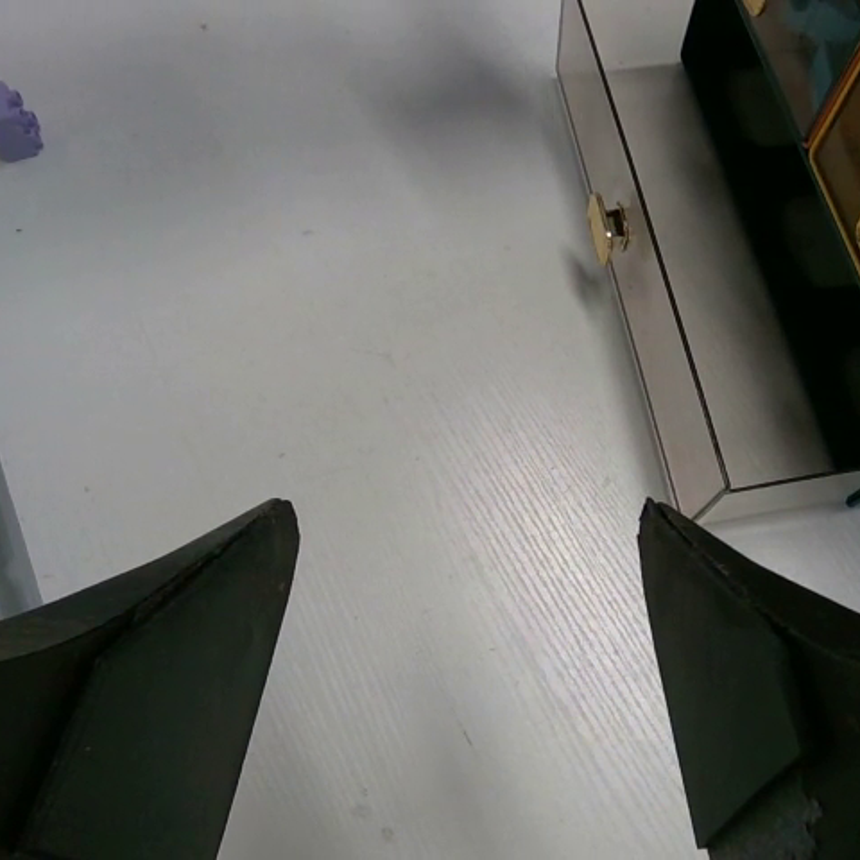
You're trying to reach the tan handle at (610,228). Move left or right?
right
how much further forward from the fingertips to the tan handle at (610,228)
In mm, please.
242
